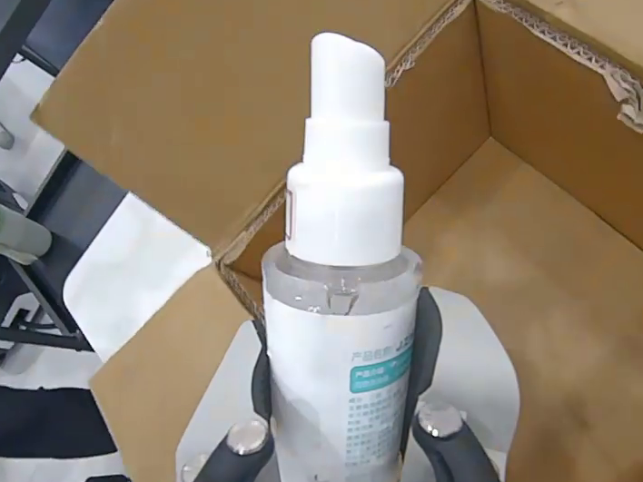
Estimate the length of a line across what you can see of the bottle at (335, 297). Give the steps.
Physical span ~ 3.6 cm
Endpoints: (263, 297), (417, 297)
Apparent span = 417 - 263 = 154 px
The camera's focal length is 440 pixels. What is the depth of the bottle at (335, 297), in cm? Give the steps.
Depth = focal length * physical span / apparent span = 440 * 3.6 / 154 = 10.3 cm
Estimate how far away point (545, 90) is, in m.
0.271
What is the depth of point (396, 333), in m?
0.101
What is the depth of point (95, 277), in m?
0.561
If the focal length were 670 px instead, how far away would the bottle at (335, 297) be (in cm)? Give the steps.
Depth = focal length * physical span / apparent span = 670 * 3.6 / 154 = 15.7 cm
